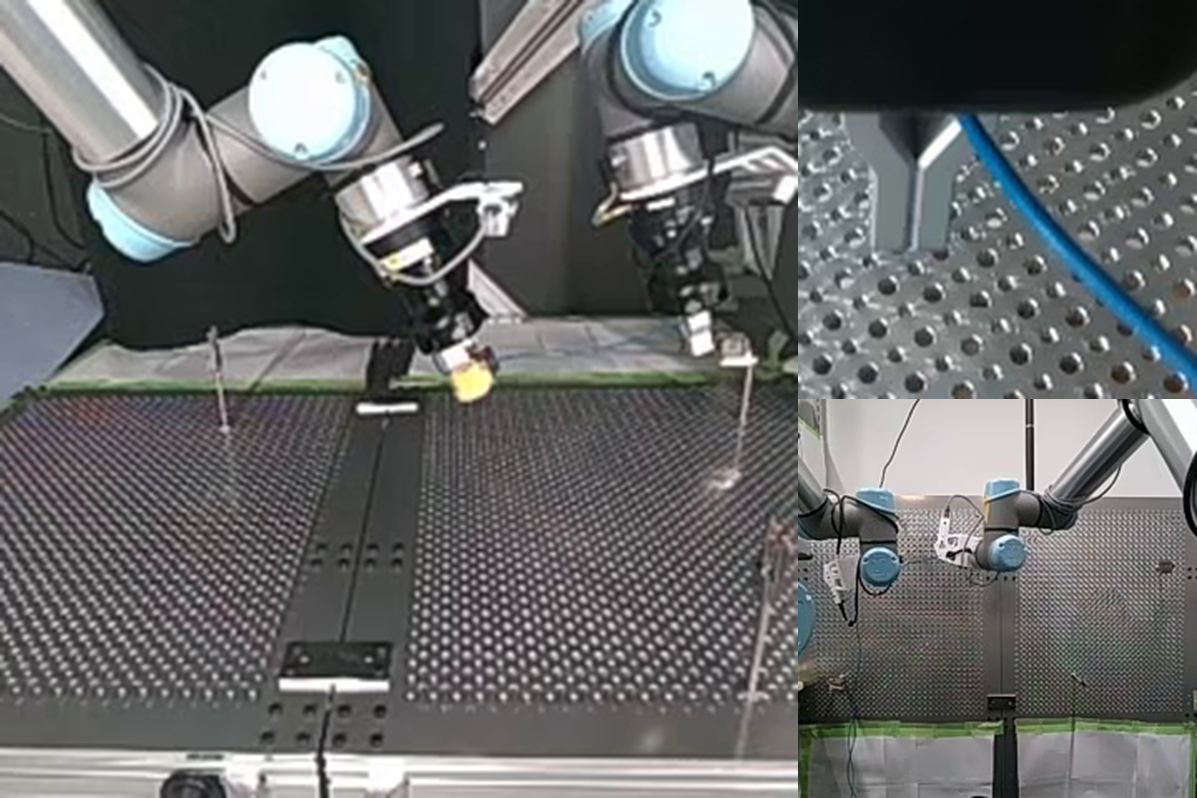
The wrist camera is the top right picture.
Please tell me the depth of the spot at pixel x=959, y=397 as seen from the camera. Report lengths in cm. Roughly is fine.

38 cm

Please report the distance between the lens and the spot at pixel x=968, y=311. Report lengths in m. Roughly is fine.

0.40 m

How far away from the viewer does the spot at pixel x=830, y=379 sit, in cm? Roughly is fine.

38 cm

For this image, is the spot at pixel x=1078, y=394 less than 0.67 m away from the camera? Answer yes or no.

Yes

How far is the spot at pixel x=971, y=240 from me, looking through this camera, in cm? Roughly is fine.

41 cm

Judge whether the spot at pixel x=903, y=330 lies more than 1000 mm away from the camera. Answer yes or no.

No

